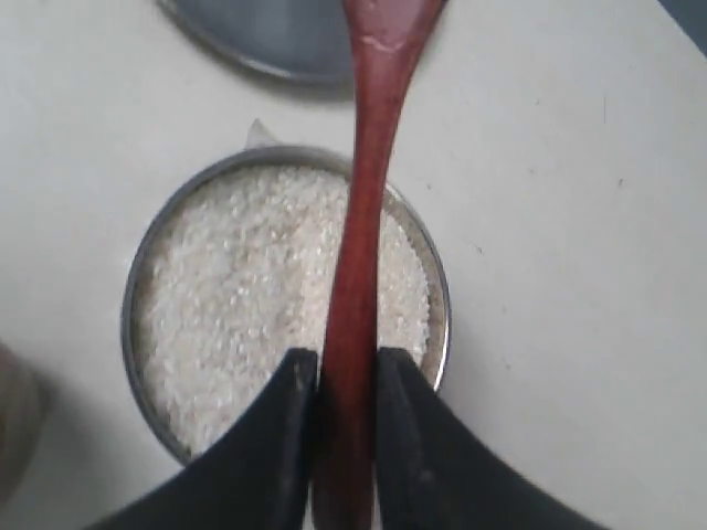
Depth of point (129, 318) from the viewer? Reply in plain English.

Somewhere near 19.4 centimetres.

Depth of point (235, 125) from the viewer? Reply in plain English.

Somewhere near 28.8 centimetres.

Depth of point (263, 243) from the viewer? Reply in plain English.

Somewhere near 23.1 centimetres.

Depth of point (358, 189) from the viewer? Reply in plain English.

Somewhere near 11.0 centimetres.

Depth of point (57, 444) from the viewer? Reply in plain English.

Somewhere near 23.3 centimetres.

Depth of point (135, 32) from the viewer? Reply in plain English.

Somewhere near 27.5 centimetres.

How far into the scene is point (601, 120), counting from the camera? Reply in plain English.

40.7 centimetres.

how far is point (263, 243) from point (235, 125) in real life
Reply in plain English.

The distance is about 8.8 centimetres.

